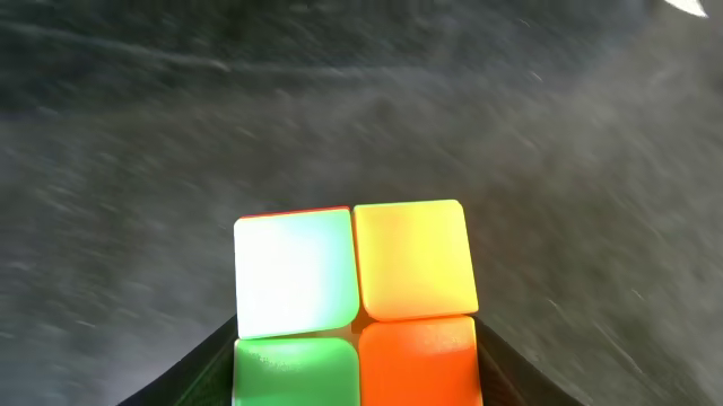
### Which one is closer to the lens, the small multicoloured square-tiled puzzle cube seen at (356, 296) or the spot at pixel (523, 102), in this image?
the small multicoloured square-tiled puzzle cube seen at (356, 296)

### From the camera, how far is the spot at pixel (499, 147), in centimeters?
approximately 21.3 centimeters

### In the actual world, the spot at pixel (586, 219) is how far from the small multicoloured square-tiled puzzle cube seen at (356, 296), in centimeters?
approximately 18.0 centimeters

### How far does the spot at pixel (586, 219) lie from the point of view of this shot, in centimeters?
approximately 20.5 centimeters

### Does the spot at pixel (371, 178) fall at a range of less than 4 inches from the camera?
no

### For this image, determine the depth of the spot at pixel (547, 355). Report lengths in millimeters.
approximately 179 millimeters

